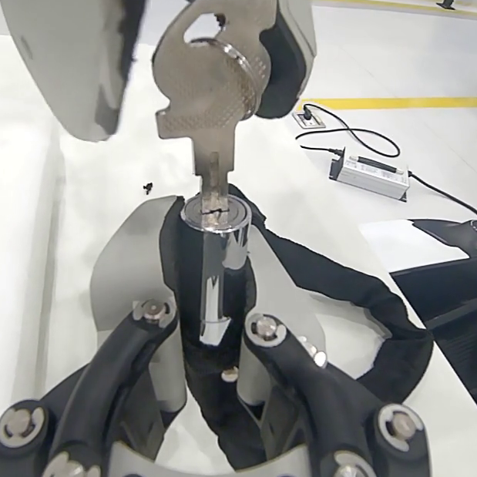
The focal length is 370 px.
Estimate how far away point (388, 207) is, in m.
1.355
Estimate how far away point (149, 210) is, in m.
0.120
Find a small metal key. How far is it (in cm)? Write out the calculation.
Pixel: (215, 82)
Endpoints: (154, 78), (255, 110)
Span in pixels = sqrt((255 - 154)^2 + (110 - 78)^2) = 106 px
Actual span: about 2.3 cm
Depth = focal length * actual span / span in pixels = 370 * 2.3 / 106 = 8.0 cm
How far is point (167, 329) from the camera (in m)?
0.086
